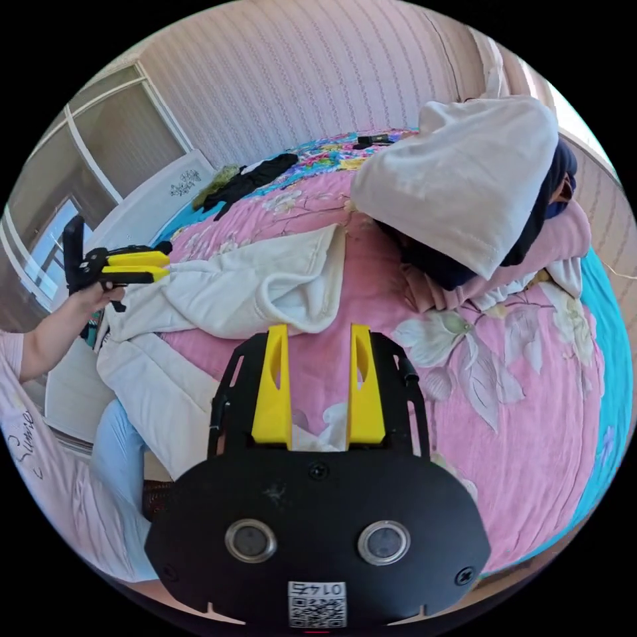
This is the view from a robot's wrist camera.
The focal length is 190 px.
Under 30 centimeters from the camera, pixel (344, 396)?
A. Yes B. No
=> A. Yes
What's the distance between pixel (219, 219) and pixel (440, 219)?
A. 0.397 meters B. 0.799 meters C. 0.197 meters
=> B. 0.799 meters
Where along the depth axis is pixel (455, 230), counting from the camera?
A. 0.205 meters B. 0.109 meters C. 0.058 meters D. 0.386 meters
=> B. 0.109 meters
